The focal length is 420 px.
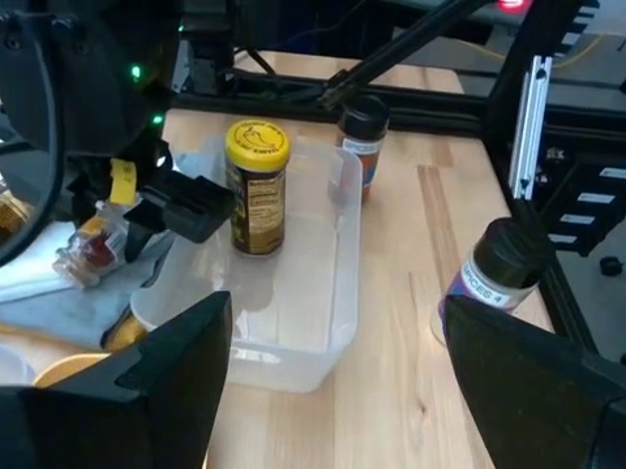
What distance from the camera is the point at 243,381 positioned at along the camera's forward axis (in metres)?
0.300

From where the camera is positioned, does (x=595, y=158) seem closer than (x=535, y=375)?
No

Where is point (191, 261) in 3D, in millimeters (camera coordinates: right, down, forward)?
(-106, 23, 361)

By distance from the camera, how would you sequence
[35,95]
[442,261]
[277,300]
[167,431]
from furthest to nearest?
[442,261]
[277,300]
[35,95]
[167,431]

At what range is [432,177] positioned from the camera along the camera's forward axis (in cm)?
48.9

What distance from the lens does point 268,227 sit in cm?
35.5

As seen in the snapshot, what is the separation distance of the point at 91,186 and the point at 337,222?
23.4 cm

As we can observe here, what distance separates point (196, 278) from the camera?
0.358 m

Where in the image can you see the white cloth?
(24, 266)

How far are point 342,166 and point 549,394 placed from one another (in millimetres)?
347

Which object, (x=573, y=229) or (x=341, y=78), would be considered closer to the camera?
(x=341, y=78)

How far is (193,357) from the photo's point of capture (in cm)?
7.5

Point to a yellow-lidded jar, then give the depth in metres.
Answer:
(257, 189), 0.321 metres

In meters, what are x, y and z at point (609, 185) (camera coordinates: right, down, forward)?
(0.394, -0.065, 0.581)

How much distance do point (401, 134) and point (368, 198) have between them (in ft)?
0.436

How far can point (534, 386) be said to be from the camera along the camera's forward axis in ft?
0.240

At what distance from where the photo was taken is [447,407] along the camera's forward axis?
1.026ft

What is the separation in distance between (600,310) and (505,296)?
144.5 cm

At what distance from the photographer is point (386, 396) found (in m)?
0.312
